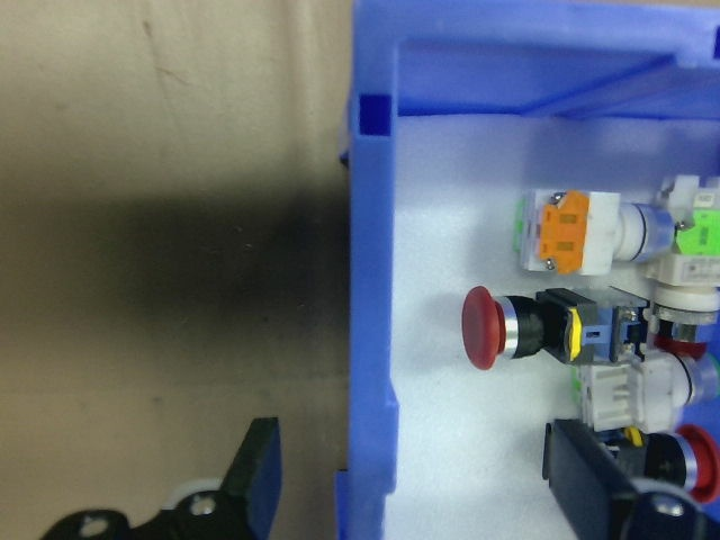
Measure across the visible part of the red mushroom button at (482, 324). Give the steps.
Actual span ≈ 4.1 cm
Endpoints: (480, 286), (486, 369)
Apparent span = sqrt((486 - 480)^2 + (369 - 286)^2) = 83 px
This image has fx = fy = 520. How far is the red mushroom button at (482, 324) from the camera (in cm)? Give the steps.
Depth = focal length * actual span / apparent span = 520 * 4.1 / 83 = 25.7 cm
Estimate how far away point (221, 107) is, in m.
0.260
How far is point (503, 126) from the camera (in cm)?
26.9
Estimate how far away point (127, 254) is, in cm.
26.9
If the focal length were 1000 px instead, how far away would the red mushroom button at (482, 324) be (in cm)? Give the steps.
Depth = focal length * actual span / apparent span = 1000 * 4.1 / 83 = 49.4 cm
